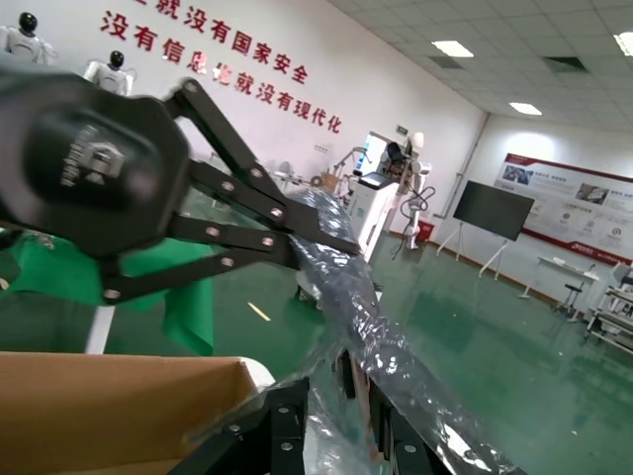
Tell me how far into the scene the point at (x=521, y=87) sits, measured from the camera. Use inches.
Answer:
230.8 inches
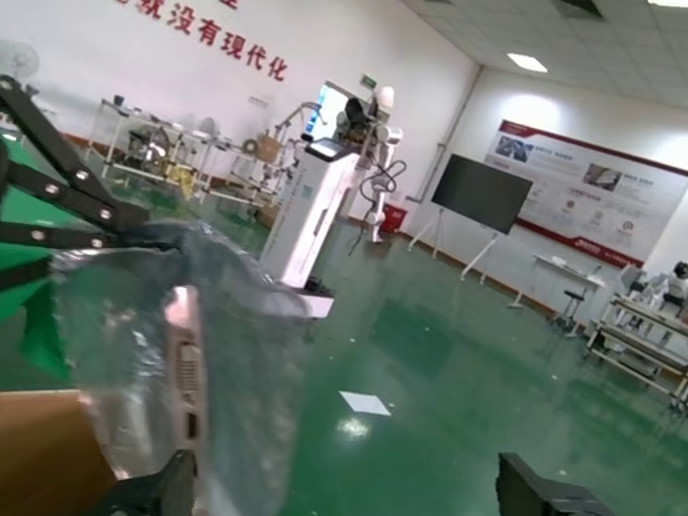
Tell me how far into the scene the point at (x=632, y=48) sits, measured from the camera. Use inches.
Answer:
216.4 inches
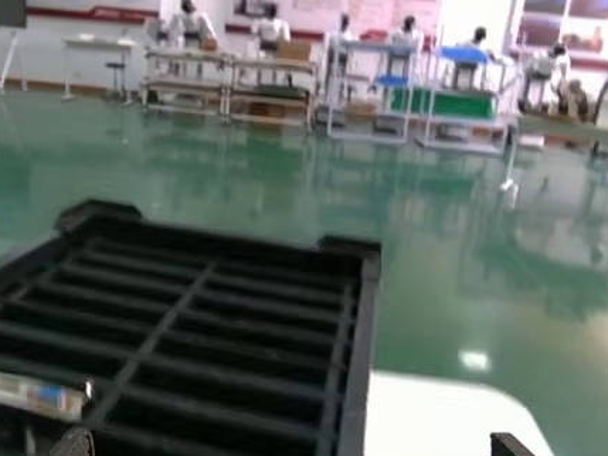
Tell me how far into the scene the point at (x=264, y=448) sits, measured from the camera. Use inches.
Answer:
13.2 inches
